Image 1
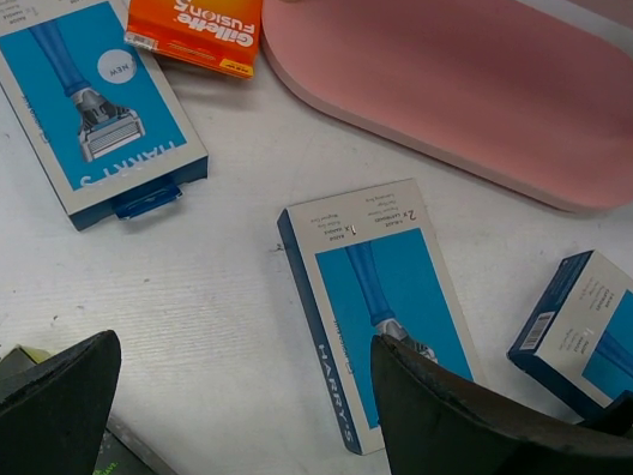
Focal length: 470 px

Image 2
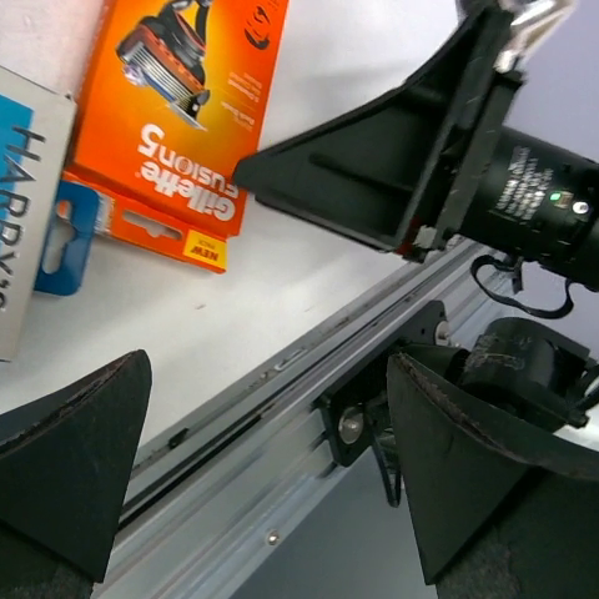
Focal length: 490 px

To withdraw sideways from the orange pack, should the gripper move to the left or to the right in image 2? right
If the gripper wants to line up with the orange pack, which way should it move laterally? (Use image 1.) left
